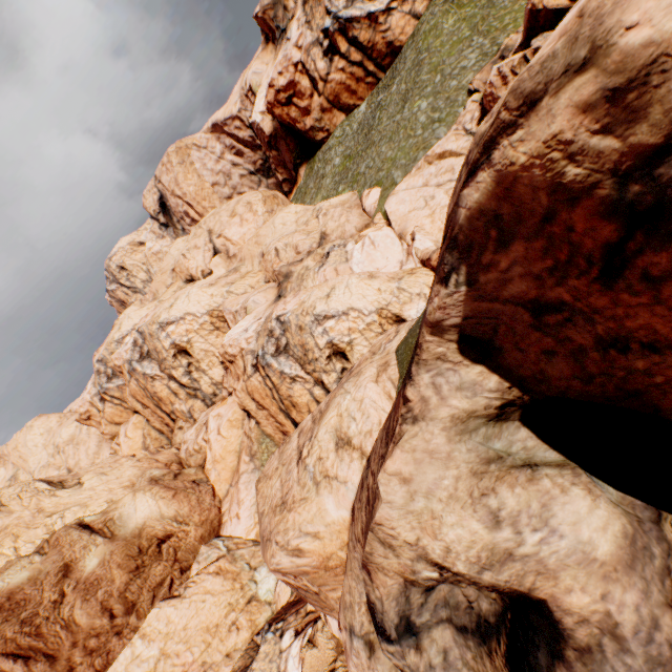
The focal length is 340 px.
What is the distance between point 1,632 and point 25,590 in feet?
6.66

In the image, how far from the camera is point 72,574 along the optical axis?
760 inches

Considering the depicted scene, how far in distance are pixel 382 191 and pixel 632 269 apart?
33.7 m

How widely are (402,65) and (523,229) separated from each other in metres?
49.3

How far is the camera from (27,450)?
202 ft

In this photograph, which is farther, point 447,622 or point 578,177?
point 447,622

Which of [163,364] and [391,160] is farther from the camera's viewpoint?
[163,364]

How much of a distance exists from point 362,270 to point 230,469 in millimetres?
20354

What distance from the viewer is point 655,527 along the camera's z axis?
217 centimetres

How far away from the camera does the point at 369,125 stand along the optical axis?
4216 centimetres

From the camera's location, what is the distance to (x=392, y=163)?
3300 cm

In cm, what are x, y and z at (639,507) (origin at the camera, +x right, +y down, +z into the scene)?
(209, 118, 231)

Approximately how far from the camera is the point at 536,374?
232 centimetres

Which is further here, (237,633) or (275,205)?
(275,205)

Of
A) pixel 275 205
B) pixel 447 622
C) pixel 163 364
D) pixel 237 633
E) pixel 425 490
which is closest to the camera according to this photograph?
pixel 425 490

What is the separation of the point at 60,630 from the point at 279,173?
66.2m

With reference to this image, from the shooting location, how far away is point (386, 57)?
4238cm

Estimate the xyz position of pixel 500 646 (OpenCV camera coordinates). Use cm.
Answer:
(119, 226, 244)

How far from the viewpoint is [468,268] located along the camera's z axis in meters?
2.25

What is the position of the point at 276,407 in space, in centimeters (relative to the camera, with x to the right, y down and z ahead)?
(-438, 531, 2481)

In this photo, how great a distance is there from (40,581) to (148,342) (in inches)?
1091

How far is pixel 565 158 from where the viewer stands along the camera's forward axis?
52.4 inches

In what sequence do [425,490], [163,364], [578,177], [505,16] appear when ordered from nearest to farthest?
1. [578,177]
2. [425,490]
3. [505,16]
4. [163,364]
